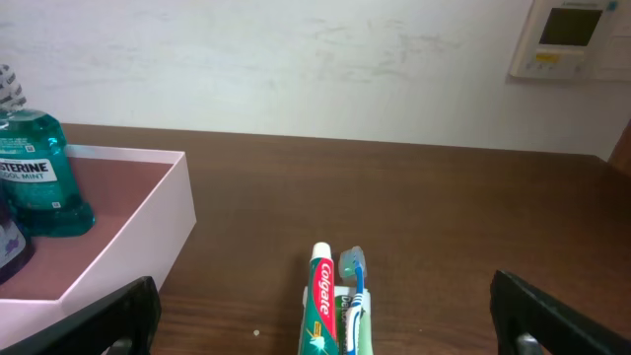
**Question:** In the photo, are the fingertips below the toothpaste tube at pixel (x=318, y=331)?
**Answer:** no

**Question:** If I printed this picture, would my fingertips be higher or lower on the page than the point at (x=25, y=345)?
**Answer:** higher

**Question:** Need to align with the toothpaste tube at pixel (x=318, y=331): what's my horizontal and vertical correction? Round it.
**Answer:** right by 0 in, down by 5 in

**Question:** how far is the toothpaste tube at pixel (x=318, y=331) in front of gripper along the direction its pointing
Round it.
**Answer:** 3 in

